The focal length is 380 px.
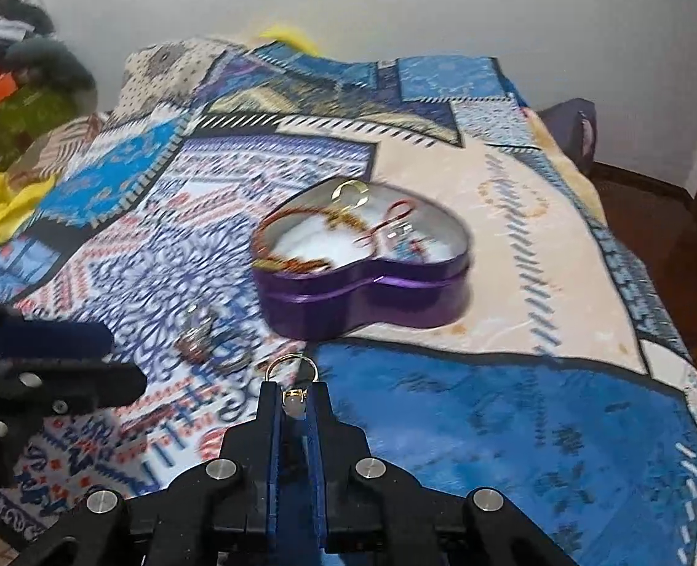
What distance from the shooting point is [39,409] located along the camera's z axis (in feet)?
0.258

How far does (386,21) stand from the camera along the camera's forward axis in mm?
1135

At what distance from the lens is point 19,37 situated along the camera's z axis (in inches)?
34.78

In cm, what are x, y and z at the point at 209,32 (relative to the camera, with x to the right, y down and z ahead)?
(-48.9, -98.4, 117.2)

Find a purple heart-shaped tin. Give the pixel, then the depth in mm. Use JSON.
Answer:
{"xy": [363, 294], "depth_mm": 156}

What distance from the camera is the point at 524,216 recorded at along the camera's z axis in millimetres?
232

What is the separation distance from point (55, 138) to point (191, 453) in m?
1.216

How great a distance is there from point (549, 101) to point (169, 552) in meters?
1.675

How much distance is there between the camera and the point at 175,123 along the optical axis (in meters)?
0.313

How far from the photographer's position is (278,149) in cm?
28.8

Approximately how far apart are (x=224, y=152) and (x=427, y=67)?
1.766 feet

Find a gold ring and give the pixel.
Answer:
(293, 370)

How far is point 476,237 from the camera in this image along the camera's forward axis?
0.216 metres

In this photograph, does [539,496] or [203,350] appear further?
[203,350]

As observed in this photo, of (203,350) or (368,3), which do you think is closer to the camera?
(203,350)

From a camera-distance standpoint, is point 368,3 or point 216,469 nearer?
point 216,469

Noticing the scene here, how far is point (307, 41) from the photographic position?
1208mm

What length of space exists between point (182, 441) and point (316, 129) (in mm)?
259

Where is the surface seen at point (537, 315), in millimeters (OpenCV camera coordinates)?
(91, 14, 165)
